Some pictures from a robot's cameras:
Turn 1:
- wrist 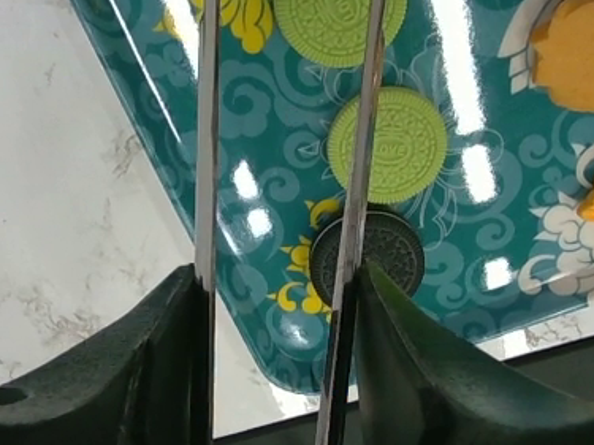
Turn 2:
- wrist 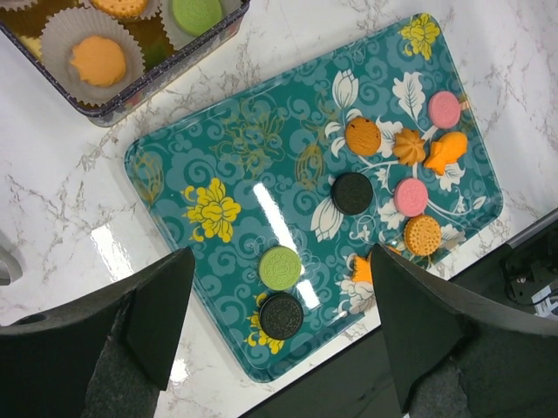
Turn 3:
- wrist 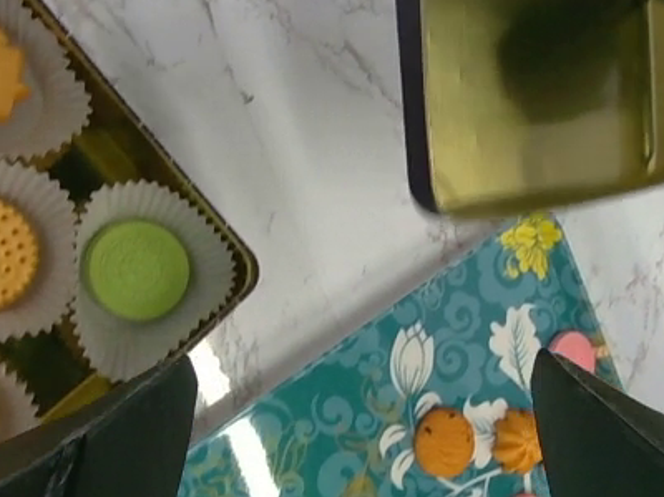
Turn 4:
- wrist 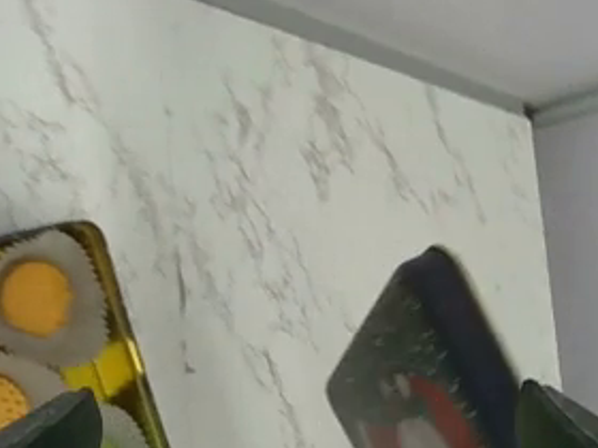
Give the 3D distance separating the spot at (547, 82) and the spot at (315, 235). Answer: 395 mm.
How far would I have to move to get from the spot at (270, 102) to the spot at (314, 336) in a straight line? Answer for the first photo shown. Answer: 107 mm.
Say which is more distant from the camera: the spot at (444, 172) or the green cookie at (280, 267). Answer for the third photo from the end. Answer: The spot at (444, 172).
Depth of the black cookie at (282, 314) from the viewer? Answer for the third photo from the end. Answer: 341 mm.
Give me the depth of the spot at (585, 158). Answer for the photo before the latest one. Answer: 281 mm.
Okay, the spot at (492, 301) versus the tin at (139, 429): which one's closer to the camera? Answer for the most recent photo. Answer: The tin at (139, 429).
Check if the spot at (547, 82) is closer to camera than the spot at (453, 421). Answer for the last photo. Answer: Nope.
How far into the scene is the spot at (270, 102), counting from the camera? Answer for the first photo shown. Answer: 227 mm.
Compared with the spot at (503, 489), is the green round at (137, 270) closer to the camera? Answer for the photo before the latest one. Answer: Yep.
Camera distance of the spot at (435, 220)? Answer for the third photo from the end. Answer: 399 mm.
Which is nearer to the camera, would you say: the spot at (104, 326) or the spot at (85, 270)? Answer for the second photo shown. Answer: The spot at (104, 326).
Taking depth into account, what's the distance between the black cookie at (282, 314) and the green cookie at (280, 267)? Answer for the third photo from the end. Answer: 47 mm.
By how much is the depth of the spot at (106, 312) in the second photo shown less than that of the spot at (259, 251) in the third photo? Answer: 262 mm.
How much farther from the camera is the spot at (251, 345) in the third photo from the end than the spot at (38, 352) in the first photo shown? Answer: 71 mm.
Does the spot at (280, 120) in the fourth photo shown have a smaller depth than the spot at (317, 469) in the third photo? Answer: Nope.
